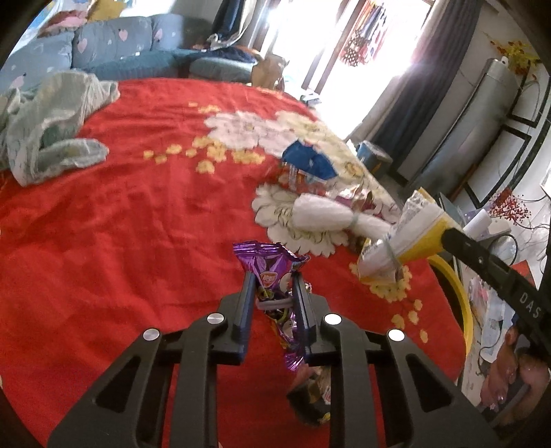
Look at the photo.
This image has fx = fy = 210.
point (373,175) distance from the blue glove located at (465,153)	Not in frame
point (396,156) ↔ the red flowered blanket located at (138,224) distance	219.6 cm
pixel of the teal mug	Not in this picture
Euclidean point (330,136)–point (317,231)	28.8 cm
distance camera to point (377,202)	29.5 cm
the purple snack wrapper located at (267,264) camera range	12.6 cm
